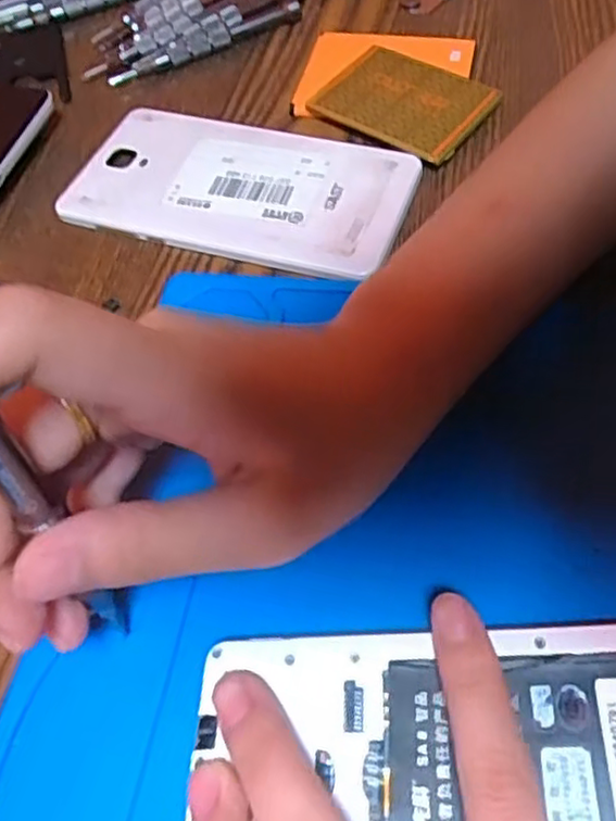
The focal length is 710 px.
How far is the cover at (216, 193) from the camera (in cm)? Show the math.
Endpoints: (80, 170), (402, 225)
Actual span ≈ 13.9 cm
Span in pixels = √((402 − 80)² + (225 − 170)²) = 327 px
Depth = focal length × actual span ÷ span in pixels = 710 × 13.9 ÷ 327 = 30.2 cm
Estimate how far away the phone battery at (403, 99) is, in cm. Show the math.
Endpoints: (307, 104), (500, 95)
Actual span ≈ 8.9 cm
Span in pixels = √((500 − 307)² + (104 − 95)²) = 193 px
Depth = focal length × actual span ÷ span in pixels = 710 × 8.9 ÷ 193 = 32.7 cm
